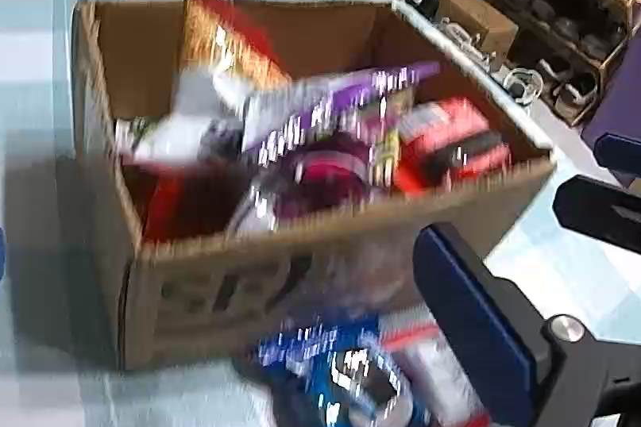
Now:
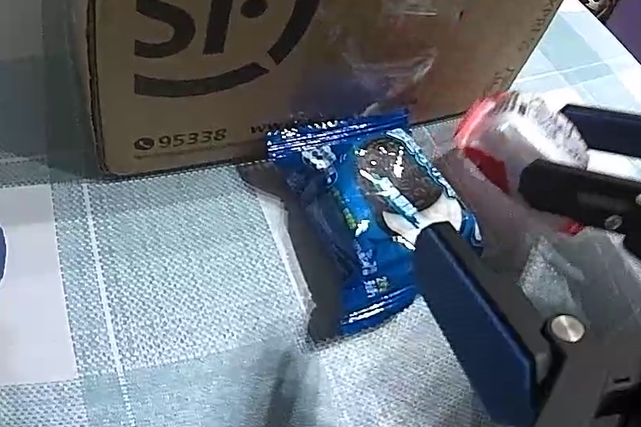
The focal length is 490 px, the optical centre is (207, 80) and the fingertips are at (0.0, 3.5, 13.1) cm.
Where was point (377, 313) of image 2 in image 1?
out of view
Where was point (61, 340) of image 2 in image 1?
out of view
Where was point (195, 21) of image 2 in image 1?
[206, 299]
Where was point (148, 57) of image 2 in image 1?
[168, 317]
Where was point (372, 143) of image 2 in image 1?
[344, 351]
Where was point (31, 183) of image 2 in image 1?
[60, 373]
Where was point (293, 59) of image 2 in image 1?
[283, 306]
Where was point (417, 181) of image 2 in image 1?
[379, 383]
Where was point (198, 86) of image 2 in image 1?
[207, 327]
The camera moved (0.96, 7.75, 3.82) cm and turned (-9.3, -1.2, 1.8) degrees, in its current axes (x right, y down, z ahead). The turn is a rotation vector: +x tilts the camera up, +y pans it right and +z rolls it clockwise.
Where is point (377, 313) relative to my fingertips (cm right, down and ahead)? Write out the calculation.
Same point in image 1: out of view, so can't triangulate
Depth by eye ≈ 17.0 cm
Right of the camera ≈ 6.8 cm
Down from the camera ≈ 9.3 cm
From the fingertips = (right, down, depth) - fingertips = (6.8, 9.3, 17.0) - (0.0, 3.5, 13.1) = (6.8, 5.8, 3.9) cm
Between the fingers? no
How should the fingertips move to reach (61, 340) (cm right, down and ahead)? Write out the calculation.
Same point in image 1: out of view, so can't triangulate
Depth by eye ≈ 16.1 cm
Right of the camera ≈ -5.5 cm
Down from the camera ≈ 9.9 cm
From the fingertips = (right, down, depth) - fingertips = (-5.5, 9.9, 16.1) - (0.0, 3.5, 13.1) = (-5.5, 6.4, 3.0) cm
Between the fingers? no
